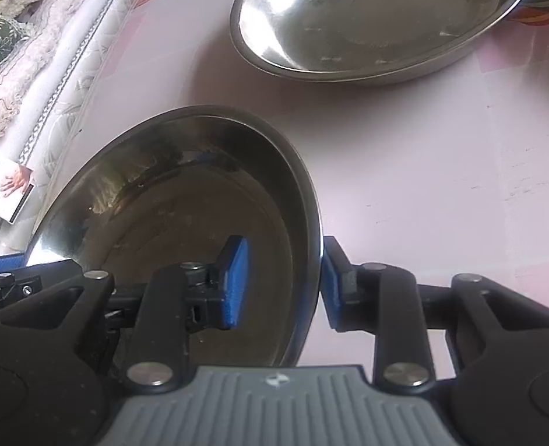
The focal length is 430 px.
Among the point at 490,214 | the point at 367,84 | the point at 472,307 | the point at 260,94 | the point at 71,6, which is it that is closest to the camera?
the point at 472,307

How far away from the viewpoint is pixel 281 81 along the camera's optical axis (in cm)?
25.9

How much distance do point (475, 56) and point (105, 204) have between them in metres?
0.205

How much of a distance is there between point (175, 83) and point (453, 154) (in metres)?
0.220

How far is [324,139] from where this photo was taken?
0.222 meters

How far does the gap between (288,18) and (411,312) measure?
0.248 metres

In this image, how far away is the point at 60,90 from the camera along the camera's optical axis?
1.612 ft

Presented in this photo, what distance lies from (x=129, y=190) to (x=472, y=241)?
0.159 metres

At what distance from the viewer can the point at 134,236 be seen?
204 millimetres

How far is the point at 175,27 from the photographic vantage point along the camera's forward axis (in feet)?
1.199

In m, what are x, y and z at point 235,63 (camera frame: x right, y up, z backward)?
(-0.028, 0.111, -0.290)

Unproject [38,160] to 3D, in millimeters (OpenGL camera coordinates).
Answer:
(-277, 64, -456)

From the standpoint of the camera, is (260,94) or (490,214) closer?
(490,214)

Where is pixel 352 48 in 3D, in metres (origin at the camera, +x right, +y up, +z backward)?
(0.047, 0.102, -0.239)

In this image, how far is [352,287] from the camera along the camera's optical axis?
100mm

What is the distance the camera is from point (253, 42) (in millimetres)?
242

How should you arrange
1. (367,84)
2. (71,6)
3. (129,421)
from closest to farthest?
(129,421) → (367,84) → (71,6)

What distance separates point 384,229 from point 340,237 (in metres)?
0.020

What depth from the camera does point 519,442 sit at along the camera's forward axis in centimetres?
4.3

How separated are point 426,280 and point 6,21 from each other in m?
0.601

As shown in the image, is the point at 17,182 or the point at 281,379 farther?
the point at 17,182

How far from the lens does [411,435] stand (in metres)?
0.048

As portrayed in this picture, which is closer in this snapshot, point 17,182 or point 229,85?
point 229,85
